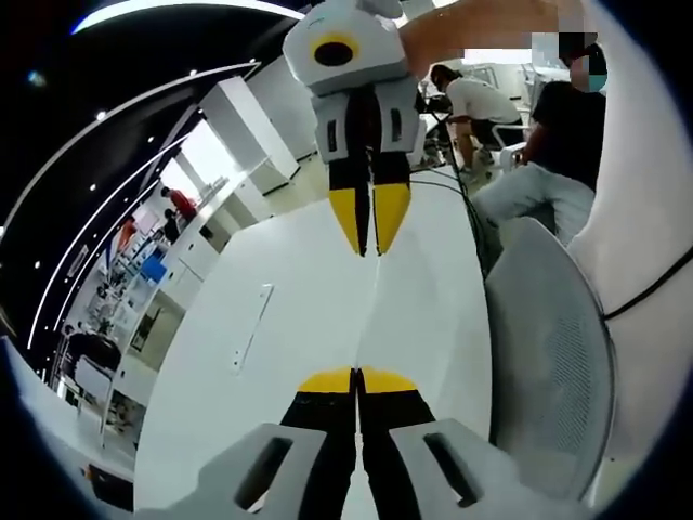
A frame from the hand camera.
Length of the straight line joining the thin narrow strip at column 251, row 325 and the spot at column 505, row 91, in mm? 5043 mm.
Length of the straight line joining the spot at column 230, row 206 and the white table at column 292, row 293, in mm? 2853 mm.
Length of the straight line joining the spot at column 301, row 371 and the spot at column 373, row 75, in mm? 491 mm.
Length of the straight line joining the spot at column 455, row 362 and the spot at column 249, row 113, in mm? 4703 mm.
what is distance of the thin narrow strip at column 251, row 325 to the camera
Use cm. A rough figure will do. 60 cm.
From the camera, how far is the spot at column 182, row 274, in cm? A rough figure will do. 192 cm.
